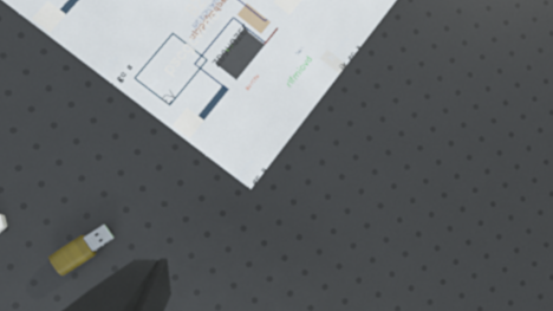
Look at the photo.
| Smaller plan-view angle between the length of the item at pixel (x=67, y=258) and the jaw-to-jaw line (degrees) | 35° |
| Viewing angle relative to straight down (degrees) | 9° |
